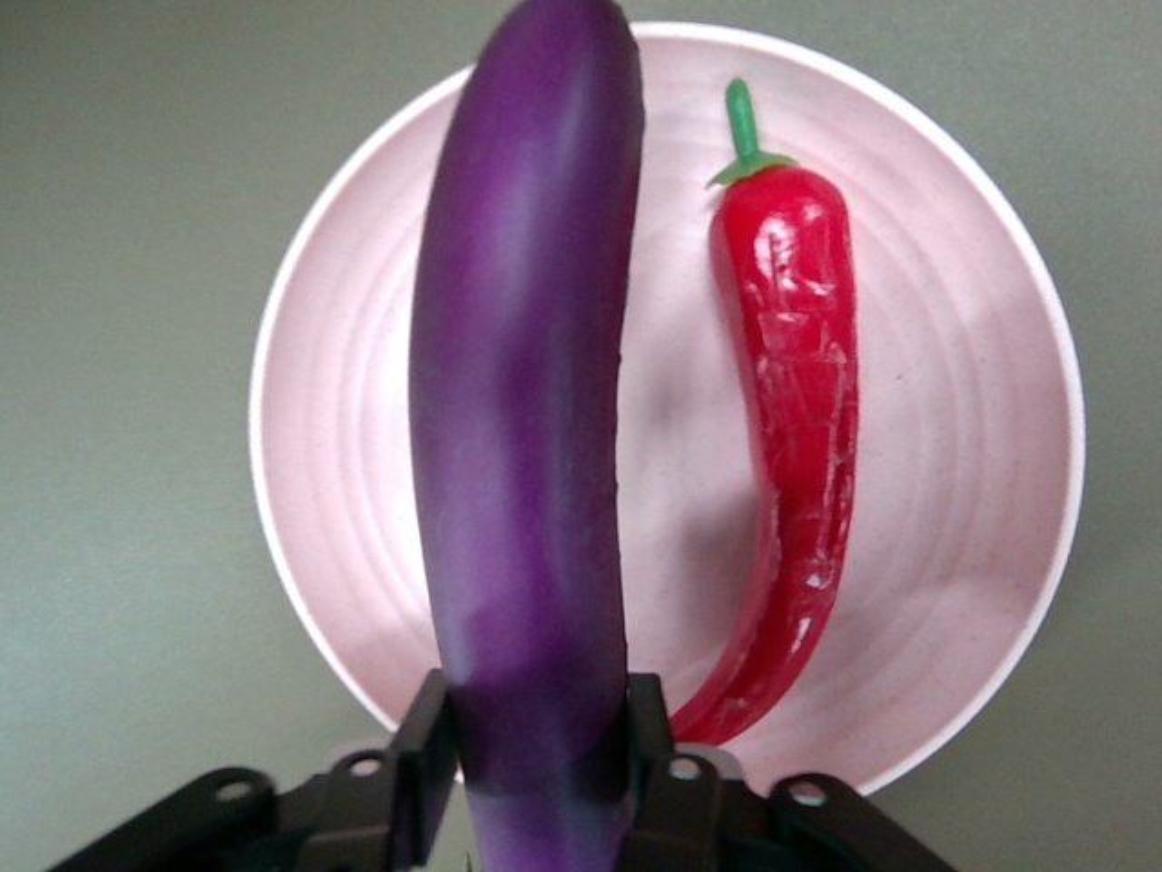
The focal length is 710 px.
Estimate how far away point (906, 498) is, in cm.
17.3
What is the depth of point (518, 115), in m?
0.106
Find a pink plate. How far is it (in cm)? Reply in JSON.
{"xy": [945, 456], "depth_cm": 16.8}
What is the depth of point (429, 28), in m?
0.180
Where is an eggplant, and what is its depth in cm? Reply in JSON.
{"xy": [529, 400], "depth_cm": 11.3}
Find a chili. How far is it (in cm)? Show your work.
Position in the image: (790, 418)
Edge pixels: (755, 723), (795, 161)
Size in the image = √((795 - 755)² + (723 - 161)²) = 563 px
Real size ≈ 13.1 cm
Distance from the camera = focal length · real size / size in the image = 710 · 13.1 / 563 = 16.5 cm
